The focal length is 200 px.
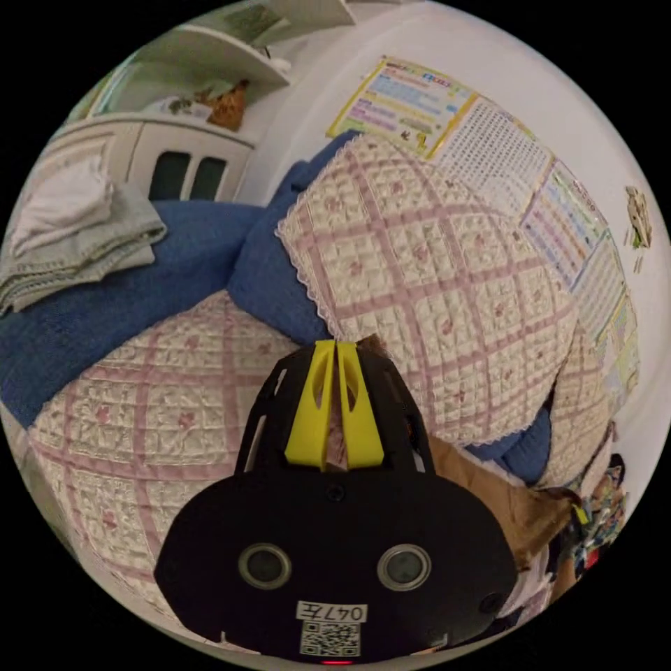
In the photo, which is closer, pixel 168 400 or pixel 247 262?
pixel 168 400

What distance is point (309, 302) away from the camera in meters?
0.58

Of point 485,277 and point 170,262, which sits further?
point 485,277

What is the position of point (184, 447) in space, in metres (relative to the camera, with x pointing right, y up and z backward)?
(-0.343, -0.238, -0.323)

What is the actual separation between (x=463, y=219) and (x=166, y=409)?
1.05 metres

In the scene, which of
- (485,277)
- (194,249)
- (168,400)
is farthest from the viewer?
(485,277)

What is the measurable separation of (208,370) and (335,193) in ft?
2.22

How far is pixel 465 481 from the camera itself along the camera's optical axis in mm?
589

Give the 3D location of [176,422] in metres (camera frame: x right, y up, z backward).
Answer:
(-0.378, -0.190, -0.345)

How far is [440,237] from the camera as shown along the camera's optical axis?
1.780ft

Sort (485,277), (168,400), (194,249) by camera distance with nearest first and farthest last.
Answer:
(168,400) < (194,249) < (485,277)

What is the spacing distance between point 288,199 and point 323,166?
192 millimetres

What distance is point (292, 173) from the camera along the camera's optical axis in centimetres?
64.4

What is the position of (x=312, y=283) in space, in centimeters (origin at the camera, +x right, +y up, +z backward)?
(-7.4, 17.2, -56.5)

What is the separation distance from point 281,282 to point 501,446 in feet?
3.96

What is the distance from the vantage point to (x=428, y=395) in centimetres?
61.5

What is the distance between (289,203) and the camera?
0.57m

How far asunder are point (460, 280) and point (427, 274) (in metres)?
0.12

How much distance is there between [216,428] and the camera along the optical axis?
0.39 metres

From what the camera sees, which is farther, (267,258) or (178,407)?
(267,258)

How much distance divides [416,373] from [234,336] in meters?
0.61

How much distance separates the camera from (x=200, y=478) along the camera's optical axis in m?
0.30

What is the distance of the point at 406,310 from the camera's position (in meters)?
0.58
